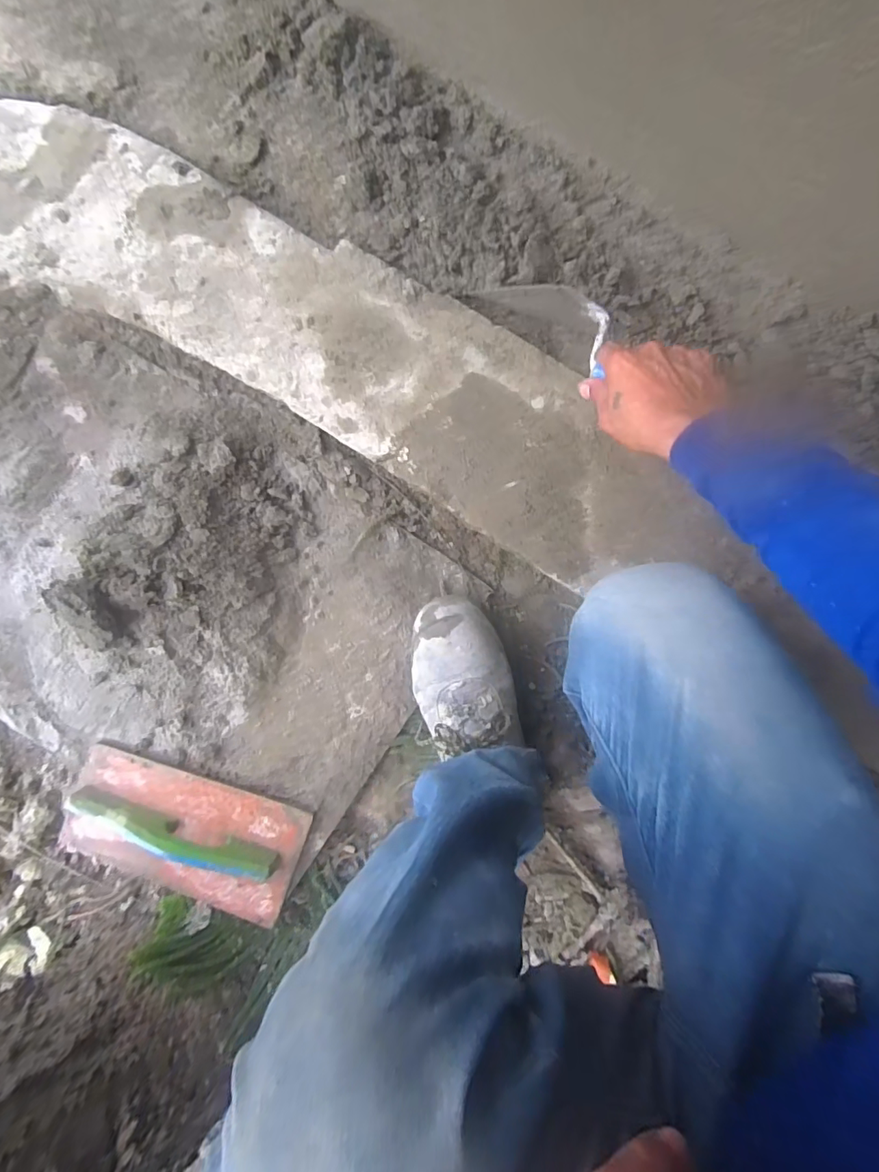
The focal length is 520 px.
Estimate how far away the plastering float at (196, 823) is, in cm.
65.1
